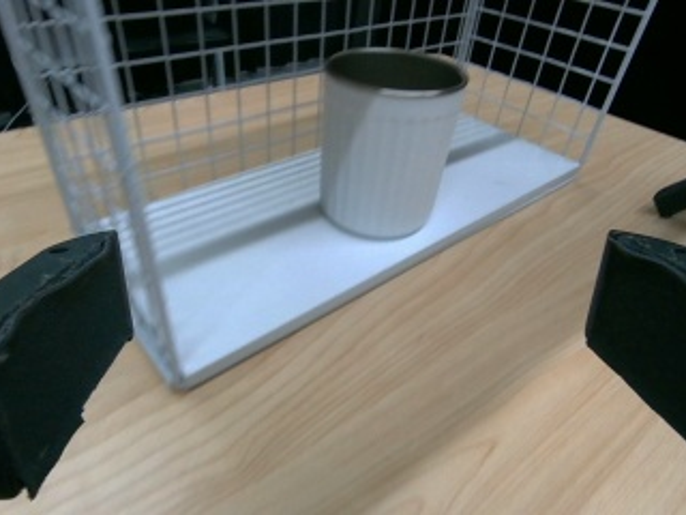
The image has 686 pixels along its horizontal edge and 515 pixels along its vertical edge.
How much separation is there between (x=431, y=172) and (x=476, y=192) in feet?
0.34

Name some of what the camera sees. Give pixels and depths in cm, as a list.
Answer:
- metal cup (391,138): 25.9 cm

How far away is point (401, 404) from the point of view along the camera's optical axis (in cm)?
23.6

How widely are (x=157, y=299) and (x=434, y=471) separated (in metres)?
0.14

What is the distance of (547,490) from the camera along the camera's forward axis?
8.21 inches

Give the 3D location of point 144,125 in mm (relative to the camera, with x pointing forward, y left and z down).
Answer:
(460, 200, -133)

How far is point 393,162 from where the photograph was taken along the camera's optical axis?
26.9 cm

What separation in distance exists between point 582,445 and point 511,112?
41.2cm

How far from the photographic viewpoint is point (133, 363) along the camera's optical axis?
0.24 m

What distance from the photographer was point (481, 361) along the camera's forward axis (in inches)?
10.31

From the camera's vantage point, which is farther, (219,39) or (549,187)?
(219,39)

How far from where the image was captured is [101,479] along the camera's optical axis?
194 millimetres

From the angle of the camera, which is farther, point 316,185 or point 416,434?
point 316,185

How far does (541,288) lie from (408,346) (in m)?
0.11

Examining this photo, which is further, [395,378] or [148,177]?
[148,177]

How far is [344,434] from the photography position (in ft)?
0.72

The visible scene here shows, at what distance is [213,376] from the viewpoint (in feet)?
0.78

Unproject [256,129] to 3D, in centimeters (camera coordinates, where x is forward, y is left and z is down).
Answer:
(46.7, 8.8, -12.9)
